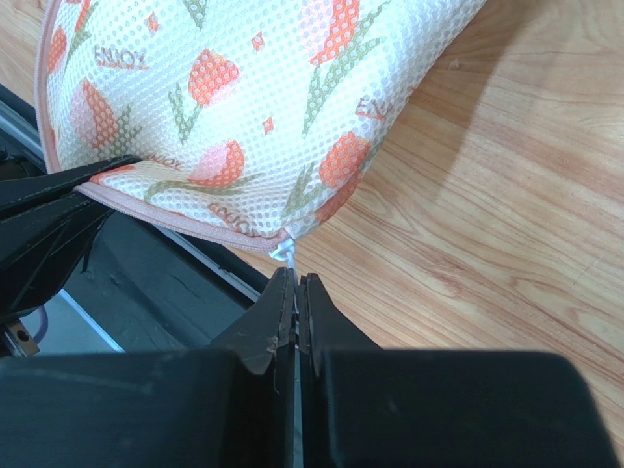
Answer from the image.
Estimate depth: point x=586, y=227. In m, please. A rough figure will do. Approx. 0.16 meters.
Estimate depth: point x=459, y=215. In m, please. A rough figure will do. Approx. 0.19 meters.
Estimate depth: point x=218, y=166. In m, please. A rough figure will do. Approx. 0.17 meters.
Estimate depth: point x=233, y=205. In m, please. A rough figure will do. Approx. 0.15 meters.
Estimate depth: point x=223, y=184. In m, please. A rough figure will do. Approx. 0.17 meters.
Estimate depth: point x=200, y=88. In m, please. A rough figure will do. Approx. 0.16 meters.
